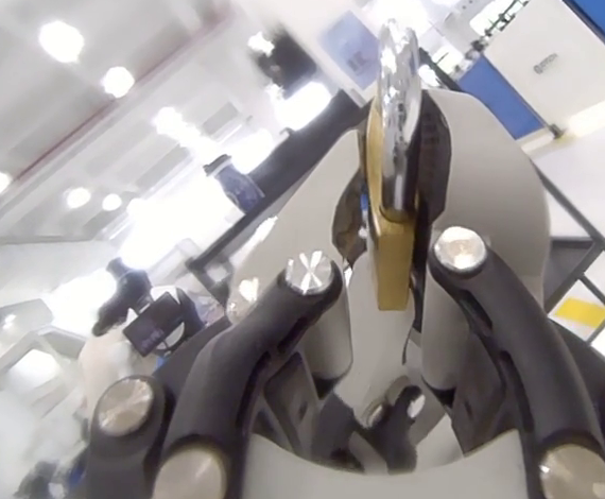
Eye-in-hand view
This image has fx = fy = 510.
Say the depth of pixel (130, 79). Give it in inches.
217 inches
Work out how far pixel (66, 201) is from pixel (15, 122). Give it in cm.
151 centimeters
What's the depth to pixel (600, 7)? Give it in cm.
267 centimeters
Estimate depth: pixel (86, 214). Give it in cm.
680 centimeters
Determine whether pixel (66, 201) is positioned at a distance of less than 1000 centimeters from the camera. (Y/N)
Y
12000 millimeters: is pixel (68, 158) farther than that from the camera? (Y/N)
N
